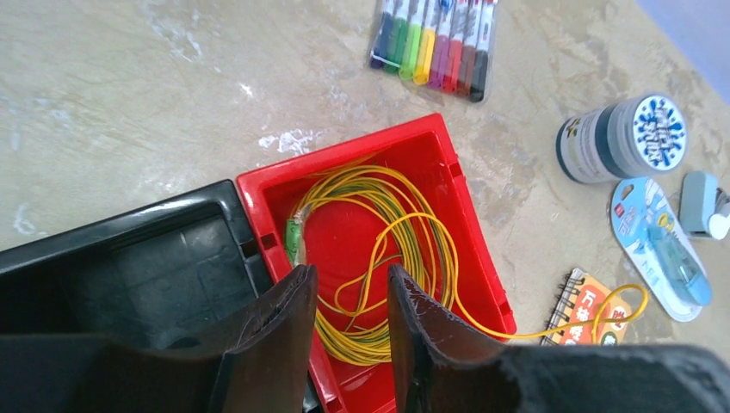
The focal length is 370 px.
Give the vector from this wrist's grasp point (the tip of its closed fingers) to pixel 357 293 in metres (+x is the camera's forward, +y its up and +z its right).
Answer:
(0.120, -0.036, -0.002)

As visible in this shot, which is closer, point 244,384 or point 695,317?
point 244,384

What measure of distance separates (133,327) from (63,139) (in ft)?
0.40

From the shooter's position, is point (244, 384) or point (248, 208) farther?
point (248, 208)

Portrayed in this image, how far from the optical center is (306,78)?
0.879ft

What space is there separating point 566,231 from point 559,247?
1.7cm

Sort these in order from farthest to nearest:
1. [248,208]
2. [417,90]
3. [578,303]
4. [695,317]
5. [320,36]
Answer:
[695,317]
[578,303]
[417,90]
[320,36]
[248,208]

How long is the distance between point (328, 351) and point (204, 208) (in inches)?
4.94

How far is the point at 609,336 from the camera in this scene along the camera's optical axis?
13.21 inches

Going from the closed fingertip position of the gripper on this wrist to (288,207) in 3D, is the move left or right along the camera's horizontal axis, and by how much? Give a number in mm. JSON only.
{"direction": "left", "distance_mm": 45}

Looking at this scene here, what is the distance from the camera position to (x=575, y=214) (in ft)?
1.12

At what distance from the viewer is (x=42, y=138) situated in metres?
0.22

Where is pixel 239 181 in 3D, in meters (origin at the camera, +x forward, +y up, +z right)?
(0.175, 0.013, -0.062)

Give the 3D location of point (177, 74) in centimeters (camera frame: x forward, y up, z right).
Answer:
(24.1, 8.9, -12.7)

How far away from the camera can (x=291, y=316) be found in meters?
0.10

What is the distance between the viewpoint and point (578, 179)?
334 mm

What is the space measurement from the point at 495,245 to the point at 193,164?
0.24 m

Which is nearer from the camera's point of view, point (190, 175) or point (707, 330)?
point (190, 175)

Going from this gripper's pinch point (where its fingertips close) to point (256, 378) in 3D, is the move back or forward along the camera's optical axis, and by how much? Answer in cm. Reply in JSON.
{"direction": "back", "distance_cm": 7.9}

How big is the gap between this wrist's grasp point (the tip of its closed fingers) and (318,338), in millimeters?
56

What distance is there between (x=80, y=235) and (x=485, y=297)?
0.680ft

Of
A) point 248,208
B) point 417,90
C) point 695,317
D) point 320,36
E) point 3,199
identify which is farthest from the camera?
point 695,317

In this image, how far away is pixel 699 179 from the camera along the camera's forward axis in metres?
0.38

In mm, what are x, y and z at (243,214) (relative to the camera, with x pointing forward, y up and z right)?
(175, -2, -60)

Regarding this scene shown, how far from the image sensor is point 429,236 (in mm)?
249

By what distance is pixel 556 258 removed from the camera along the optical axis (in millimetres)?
333

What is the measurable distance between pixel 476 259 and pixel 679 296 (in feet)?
0.99
